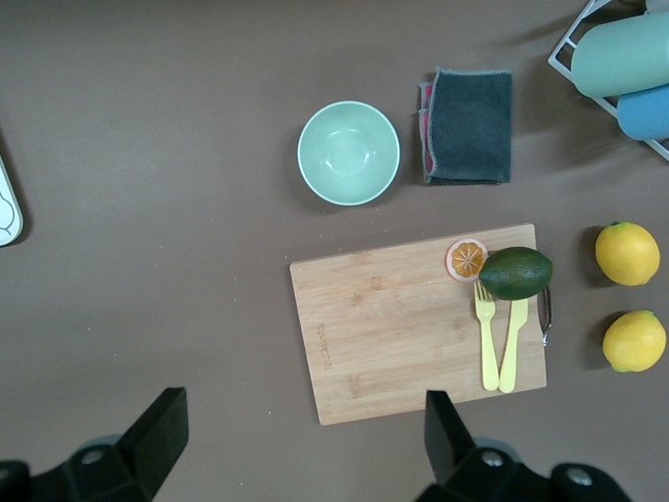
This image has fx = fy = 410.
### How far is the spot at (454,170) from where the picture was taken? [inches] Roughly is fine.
20 in.

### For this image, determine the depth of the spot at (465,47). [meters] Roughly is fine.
0.51 m.

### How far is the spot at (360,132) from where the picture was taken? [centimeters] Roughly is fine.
50 cm.

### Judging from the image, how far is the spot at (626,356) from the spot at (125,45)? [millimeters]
755 mm.

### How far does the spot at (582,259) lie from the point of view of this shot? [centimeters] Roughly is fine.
56 cm.

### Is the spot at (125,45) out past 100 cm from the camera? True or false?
False.

